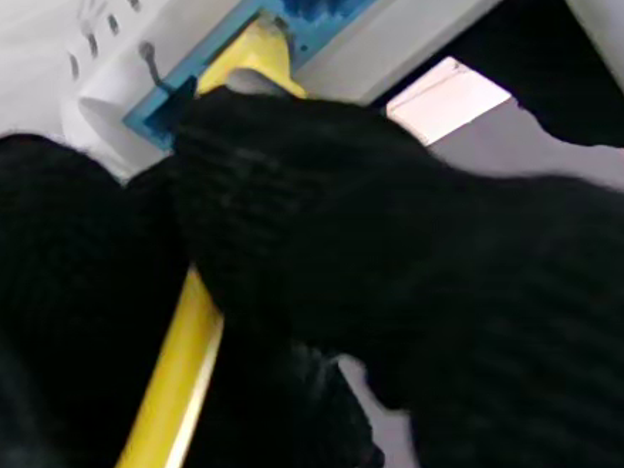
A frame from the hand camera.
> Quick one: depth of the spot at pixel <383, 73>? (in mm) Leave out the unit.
138
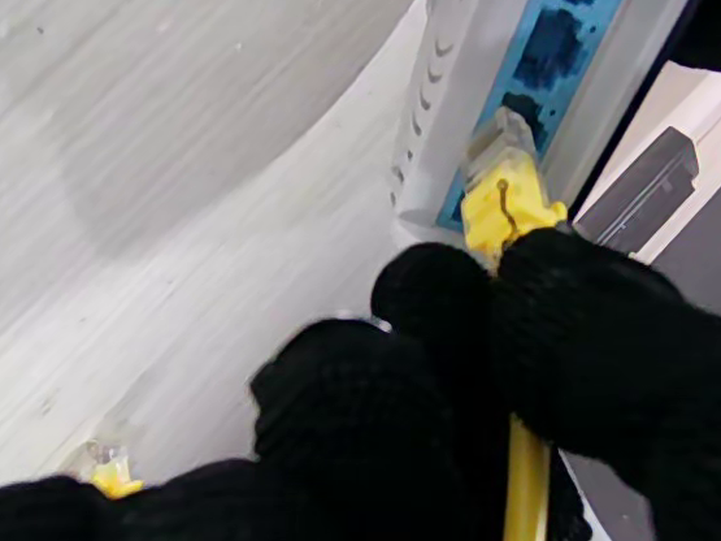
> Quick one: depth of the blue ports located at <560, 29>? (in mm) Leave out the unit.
122
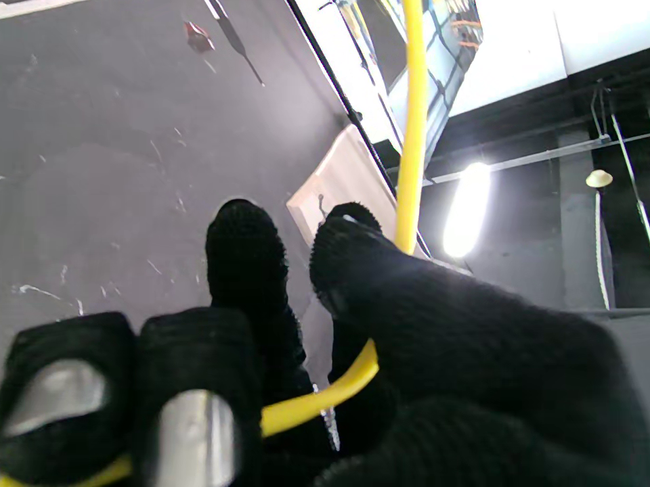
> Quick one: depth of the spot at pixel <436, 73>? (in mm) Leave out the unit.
2049
